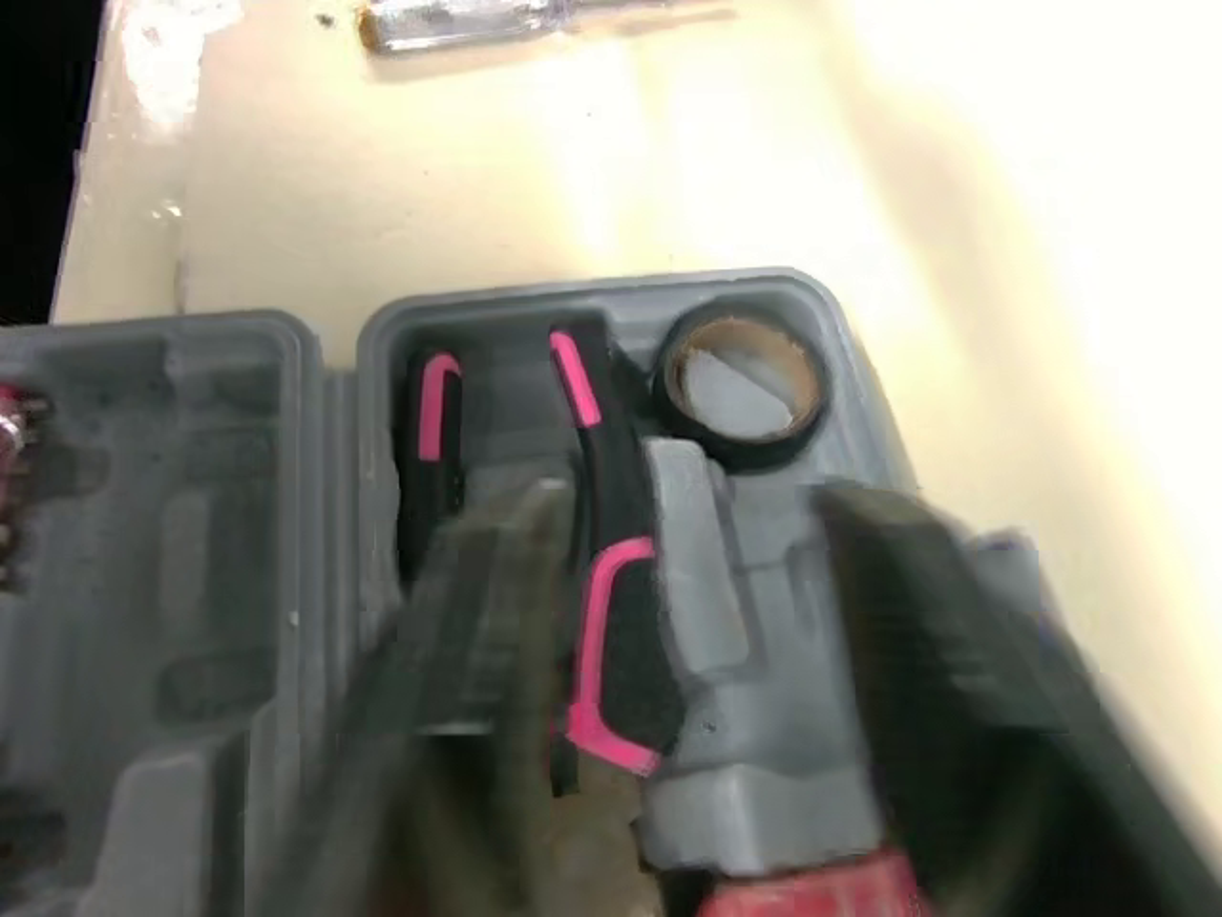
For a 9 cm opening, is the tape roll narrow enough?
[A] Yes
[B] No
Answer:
A
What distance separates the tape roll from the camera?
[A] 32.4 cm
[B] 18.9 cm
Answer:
B
